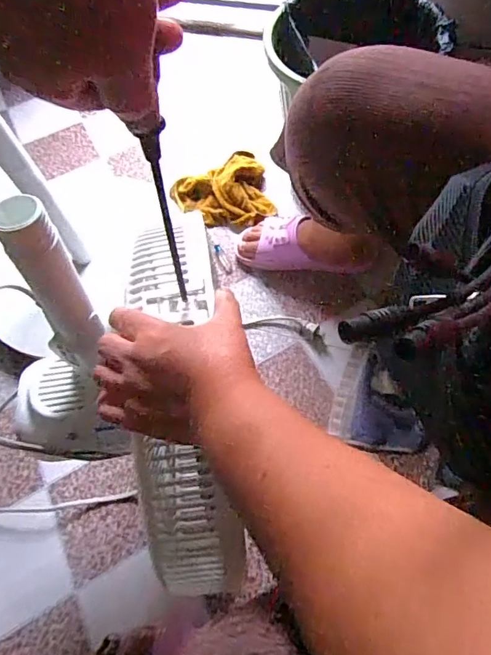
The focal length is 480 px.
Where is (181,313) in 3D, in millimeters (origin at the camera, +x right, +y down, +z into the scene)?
(-51, -15, 404)

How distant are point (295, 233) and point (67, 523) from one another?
533 millimetres

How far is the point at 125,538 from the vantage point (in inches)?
28.42

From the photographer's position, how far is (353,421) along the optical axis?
29.07 inches

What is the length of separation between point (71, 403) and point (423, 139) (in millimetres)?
414

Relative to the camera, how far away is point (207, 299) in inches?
15.94

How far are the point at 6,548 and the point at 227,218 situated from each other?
587mm

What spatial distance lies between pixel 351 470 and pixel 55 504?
0.59m

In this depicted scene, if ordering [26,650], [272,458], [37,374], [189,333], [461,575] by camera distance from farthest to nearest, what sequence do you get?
1. [26,650]
2. [37,374]
3. [189,333]
4. [272,458]
5. [461,575]

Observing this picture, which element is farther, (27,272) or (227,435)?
(27,272)

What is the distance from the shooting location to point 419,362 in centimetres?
75.3

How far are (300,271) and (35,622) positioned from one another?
1.959ft

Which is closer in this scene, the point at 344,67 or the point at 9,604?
the point at 344,67

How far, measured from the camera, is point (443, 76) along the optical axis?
355 millimetres

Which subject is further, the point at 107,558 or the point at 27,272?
the point at 107,558

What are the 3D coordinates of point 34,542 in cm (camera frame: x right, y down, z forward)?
(-27.9, 27.8, 72.9)

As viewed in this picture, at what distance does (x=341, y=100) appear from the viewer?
38.4 centimetres

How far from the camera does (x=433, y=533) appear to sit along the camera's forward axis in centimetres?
22.0

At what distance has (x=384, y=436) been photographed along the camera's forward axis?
0.72 m

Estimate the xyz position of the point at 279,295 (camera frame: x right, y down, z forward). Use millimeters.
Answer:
(61, -60, 829)

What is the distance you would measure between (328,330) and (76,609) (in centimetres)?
49.6

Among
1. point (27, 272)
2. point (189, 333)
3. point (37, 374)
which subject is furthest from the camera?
point (37, 374)

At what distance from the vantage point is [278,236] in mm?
799
